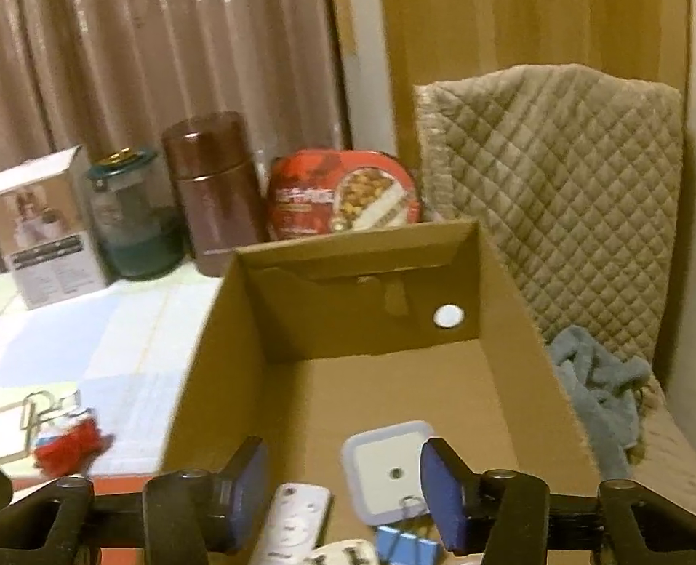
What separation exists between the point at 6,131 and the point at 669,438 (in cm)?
187.9

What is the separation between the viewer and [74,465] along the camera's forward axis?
0.430 meters

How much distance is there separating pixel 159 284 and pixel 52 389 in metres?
0.214

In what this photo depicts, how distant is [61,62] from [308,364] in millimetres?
1321

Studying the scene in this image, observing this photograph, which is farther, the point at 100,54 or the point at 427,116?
the point at 100,54

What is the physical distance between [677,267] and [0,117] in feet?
6.011

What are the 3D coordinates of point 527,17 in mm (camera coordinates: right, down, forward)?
(250, -375, 671)

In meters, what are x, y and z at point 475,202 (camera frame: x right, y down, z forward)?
(0.175, -0.111, 0.734)

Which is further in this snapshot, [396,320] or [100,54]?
[100,54]

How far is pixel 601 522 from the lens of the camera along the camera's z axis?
2.97 inches

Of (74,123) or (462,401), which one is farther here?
(74,123)

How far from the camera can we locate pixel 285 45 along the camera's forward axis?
4.795ft

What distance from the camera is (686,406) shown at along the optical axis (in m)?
0.872

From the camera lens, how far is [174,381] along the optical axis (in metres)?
0.526

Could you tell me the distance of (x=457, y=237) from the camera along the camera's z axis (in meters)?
0.454

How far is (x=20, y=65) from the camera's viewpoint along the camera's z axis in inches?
51.95

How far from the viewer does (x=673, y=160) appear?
2.330 ft
